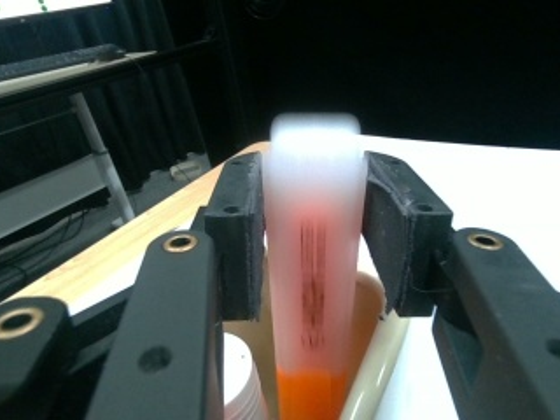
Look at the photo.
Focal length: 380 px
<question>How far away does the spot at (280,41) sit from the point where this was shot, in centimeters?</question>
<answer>Roughly 115.2 cm</answer>
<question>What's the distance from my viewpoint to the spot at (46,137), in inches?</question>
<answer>Roughly 58.3 in</answer>
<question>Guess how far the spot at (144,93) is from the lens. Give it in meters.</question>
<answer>Roughly 1.996 m</answer>
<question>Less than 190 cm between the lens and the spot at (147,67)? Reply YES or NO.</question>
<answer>YES</answer>
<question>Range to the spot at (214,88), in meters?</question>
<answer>Roughly 1.324 m</answer>
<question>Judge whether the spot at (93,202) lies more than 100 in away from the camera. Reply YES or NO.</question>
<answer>NO</answer>
